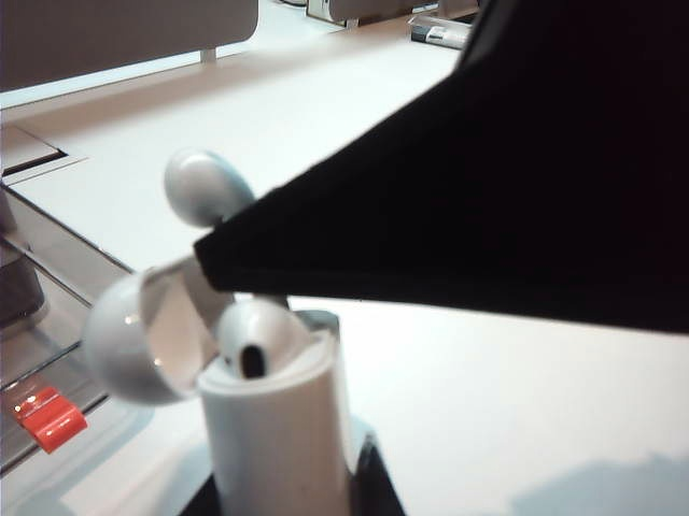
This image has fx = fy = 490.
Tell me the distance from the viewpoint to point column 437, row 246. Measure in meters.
0.079 meters
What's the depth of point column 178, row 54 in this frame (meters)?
0.681 meters
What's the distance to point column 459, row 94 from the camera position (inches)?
2.8 inches
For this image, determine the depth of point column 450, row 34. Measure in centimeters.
99.7 centimeters
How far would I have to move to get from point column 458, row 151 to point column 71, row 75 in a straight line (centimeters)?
63.2 centimeters
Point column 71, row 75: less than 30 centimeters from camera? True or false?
false
